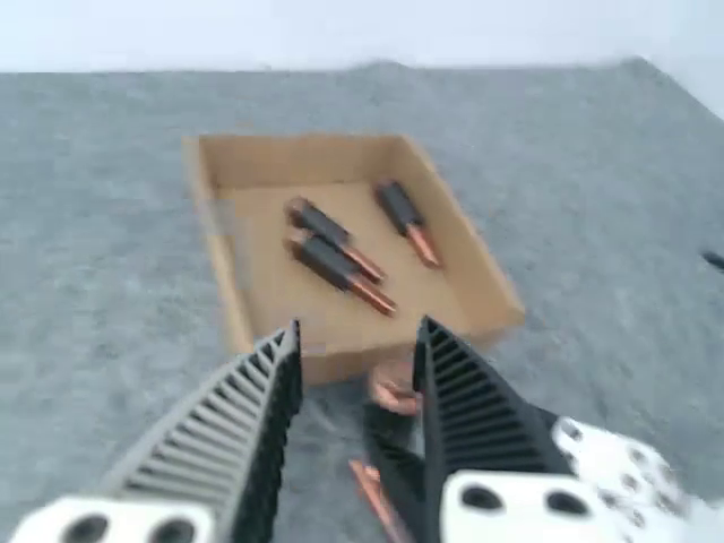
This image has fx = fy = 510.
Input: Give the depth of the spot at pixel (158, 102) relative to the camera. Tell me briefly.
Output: Roughly 0.412 m from the viewpoint.
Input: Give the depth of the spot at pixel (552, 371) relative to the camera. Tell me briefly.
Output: I'd estimate 0.322 m.
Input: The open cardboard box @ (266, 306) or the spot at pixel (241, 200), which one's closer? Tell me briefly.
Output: The open cardboard box @ (266, 306).
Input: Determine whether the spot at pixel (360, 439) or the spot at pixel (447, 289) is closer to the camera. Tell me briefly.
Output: I'd say the spot at pixel (360, 439).
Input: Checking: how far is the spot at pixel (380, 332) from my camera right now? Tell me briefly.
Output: It's 0.296 m away.
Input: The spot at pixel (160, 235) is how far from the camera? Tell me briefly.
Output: It's about 0.310 m away.
